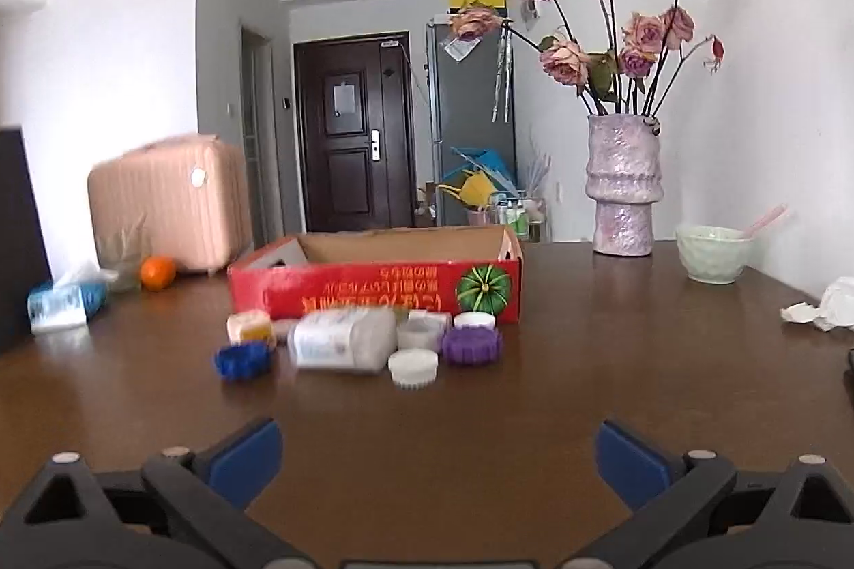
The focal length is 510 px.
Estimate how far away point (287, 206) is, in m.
4.432
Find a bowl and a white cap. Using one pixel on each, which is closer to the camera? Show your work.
Bowl: at (713, 254), depth ≈ 60.0 cm
White cap: at (414, 368), depth ≈ 39.8 cm
Depths: 39.8 < 60.0
Closer to the camera: white cap
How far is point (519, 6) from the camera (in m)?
2.472
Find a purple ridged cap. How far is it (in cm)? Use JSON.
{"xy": [472, 345], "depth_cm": 42.2}
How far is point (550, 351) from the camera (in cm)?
44.7
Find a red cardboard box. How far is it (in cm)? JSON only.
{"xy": [372, 288], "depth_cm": 51.8}
